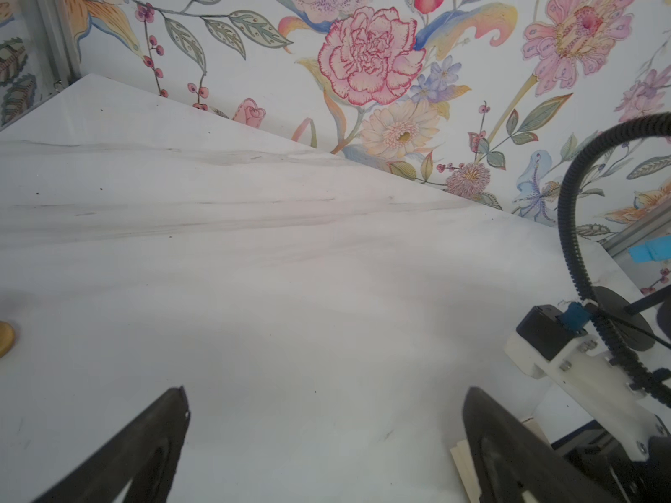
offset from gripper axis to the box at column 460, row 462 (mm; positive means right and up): [+121, -189]
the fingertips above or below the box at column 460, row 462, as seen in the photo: above
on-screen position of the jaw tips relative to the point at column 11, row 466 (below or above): above
